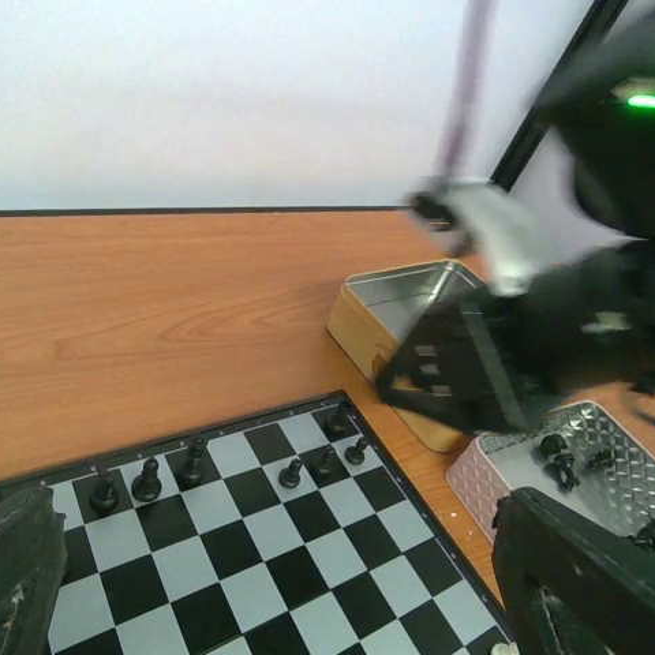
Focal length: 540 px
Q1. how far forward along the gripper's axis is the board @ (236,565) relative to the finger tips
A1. Estimated 16.6 centimetres.

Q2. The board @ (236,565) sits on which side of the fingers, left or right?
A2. left

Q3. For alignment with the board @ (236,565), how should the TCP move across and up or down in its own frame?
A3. You'd move 2.6 centimetres to the left and 20.0 centimetres down.

